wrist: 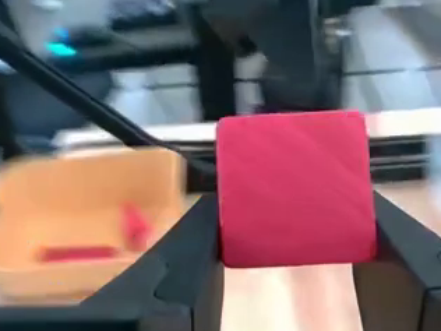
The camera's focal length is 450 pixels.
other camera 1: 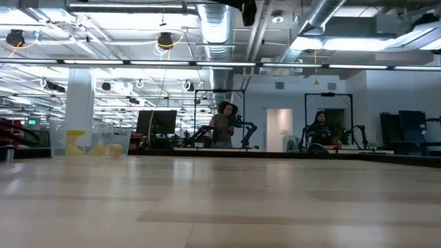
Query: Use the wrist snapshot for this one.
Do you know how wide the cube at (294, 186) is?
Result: 2.9 cm.
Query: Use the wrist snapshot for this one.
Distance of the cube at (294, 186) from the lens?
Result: 8.7 cm.
